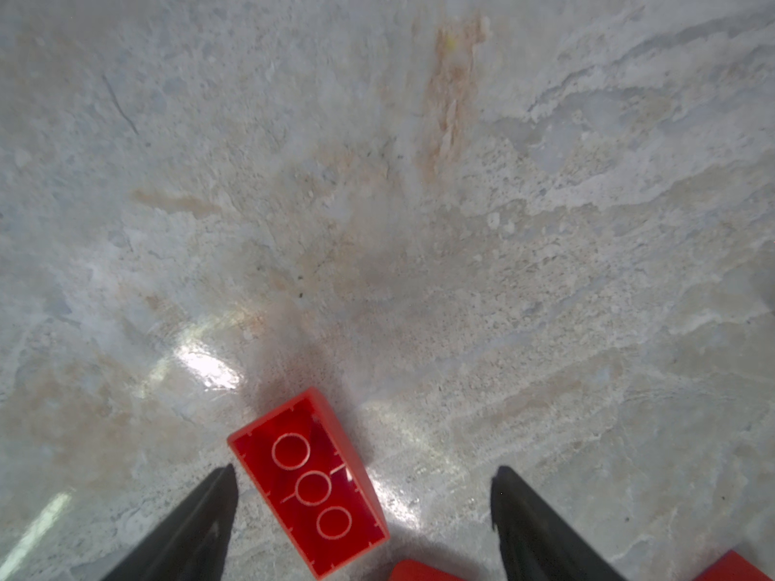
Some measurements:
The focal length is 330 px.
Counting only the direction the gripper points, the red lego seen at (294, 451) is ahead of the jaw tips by 2.2 centimetres.
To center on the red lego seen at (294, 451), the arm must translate left.
